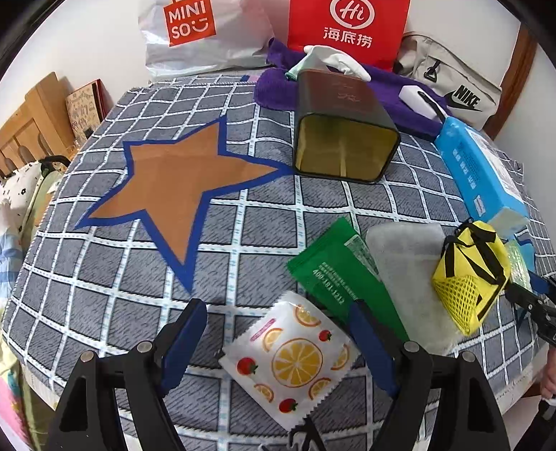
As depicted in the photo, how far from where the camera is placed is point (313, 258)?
0.13 metres

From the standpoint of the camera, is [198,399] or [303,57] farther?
[303,57]

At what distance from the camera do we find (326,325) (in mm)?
117

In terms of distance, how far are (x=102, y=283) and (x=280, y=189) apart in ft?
0.51

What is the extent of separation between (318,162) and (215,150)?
9.8 centimetres

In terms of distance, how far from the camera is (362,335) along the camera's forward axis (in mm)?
88

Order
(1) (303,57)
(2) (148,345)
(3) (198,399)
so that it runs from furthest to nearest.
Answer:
(1) (303,57) > (3) (198,399) > (2) (148,345)

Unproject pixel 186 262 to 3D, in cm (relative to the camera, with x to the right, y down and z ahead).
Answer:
(-6.1, 2.4, 13.5)

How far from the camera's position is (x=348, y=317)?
0.358ft

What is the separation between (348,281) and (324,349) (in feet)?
0.14

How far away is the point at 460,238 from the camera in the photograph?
0.14 metres

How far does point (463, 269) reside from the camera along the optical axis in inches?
4.59

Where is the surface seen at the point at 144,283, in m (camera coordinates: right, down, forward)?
(-0.090, 0.037, 0.125)

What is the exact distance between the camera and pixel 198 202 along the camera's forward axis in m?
0.16

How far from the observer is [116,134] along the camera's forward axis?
21.3cm

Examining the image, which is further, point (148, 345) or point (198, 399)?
point (198, 399)

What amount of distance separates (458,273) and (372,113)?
0.449 ft

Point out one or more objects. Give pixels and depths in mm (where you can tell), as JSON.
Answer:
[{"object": "yellow mesh pouch", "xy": [471, 271]}, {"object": "purple towel", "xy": [281, 91], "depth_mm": 227}, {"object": "grey cloth", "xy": [406, 260], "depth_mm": 146}, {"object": "dark open tin", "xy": [342, 138], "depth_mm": 151}, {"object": "green packet", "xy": [338, 267], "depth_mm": 131}, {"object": "white fruit-print sachet", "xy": [291, 360], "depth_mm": 107}]
